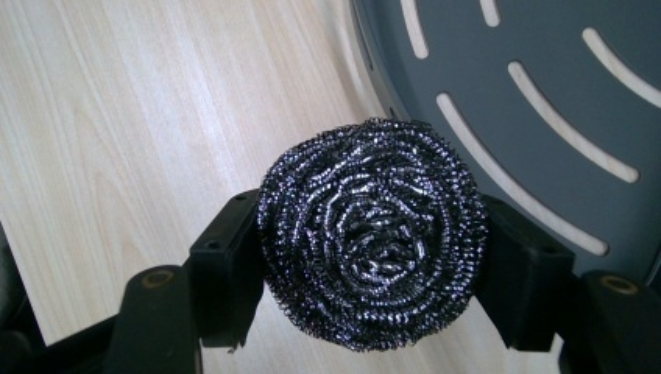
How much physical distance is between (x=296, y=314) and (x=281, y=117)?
0.14 metres

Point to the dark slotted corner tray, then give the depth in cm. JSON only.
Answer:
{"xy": [546, 100], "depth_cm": 17.6}

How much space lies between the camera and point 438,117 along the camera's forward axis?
180 millimetres

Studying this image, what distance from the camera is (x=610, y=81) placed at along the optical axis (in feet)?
0.57

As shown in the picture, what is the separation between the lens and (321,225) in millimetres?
65

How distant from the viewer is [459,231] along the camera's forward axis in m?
0.07

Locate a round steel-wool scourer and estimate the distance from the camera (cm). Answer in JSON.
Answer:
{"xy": [373, 242], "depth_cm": 6.3}

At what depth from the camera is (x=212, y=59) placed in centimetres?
19.1

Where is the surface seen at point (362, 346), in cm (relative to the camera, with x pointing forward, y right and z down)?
(7.0, 0.7, 3.3)

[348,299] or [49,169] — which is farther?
[49,169]

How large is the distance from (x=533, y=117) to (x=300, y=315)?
16.8cm

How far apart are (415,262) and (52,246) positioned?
0.749 ft

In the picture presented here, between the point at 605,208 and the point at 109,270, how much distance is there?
276 mm

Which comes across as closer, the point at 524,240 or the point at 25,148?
the point at 524,240

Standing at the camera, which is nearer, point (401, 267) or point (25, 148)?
point (401, 267)

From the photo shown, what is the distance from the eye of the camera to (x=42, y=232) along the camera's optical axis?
201mm

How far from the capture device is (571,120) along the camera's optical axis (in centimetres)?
17.5

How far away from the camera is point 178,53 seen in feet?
0.63

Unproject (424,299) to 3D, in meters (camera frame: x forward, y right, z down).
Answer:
(0.066, 0.019, 0.022)
